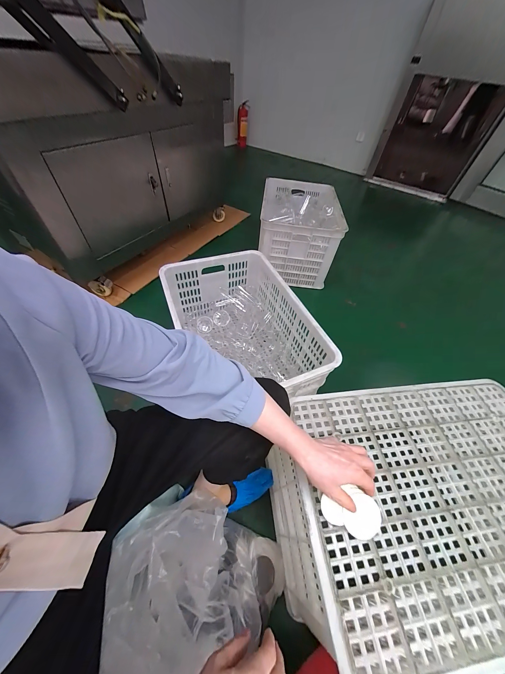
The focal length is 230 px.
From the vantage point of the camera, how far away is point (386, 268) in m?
1.784

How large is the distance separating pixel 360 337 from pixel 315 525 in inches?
74.91

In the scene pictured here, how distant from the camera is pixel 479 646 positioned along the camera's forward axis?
0.315 metres

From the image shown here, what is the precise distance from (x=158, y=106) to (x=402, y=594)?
4.767 ft

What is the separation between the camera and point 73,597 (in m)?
0.445

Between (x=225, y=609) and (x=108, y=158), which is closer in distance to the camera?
(x=225, y=609)

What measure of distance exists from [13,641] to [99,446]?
0.604 ft

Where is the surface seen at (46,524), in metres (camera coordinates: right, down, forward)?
(-0.226, 0.205, 0.250)

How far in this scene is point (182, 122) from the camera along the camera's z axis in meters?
0.924

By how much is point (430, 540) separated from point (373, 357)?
1.797 m

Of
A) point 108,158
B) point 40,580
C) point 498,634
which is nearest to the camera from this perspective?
point 40,580

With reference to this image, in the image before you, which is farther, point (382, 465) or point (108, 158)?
point (108, 158)

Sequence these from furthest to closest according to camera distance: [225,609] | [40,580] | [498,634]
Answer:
[225,609] → [498,634] → [40,580]

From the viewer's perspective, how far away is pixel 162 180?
3.495 feet

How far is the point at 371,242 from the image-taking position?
62.83 inches

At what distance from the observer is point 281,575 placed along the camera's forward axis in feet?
1.880

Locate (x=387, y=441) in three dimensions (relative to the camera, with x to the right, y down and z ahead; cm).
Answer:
(28.8, 22.2, 48.5)

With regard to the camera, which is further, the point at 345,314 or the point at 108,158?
the point at 345,314

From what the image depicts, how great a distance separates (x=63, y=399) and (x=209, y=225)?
5.086ft

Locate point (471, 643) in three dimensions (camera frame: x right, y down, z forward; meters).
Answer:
(0.305, 0.426, 0.317)

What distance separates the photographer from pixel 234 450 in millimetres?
422

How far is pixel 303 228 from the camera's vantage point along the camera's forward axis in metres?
1.030

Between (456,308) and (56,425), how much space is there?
2.336 m
